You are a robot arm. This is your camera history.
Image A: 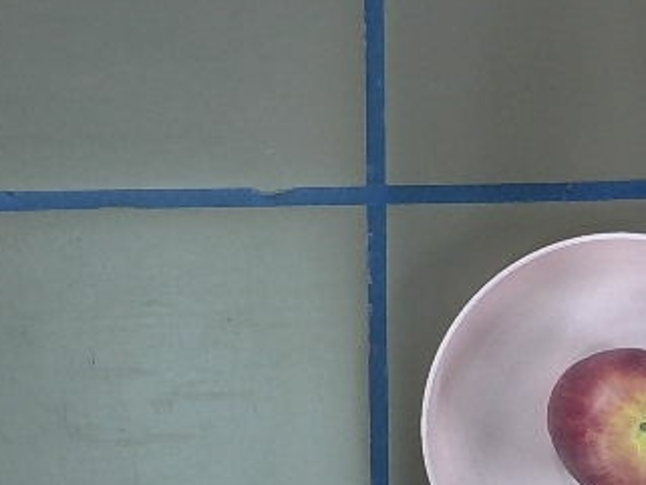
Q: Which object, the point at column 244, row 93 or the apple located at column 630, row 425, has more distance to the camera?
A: The point at column 244, row 93
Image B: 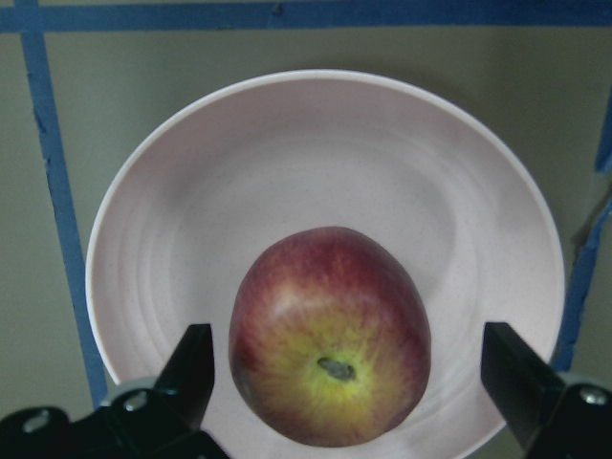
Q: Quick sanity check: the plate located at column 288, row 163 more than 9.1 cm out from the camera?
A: Yep
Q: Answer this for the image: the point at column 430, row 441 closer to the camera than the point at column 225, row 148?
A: Nope
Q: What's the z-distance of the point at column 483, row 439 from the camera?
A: Around 20.4 cm
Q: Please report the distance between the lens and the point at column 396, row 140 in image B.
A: Around 17.7 cm
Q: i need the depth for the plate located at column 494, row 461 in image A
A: Around 49.1 cm
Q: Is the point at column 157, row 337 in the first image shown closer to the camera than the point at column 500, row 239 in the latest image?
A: Nope
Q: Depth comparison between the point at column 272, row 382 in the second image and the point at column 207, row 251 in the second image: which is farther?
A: The point at column 207, row 251 in the second image
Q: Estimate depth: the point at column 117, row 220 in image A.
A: Around 49.7 cm
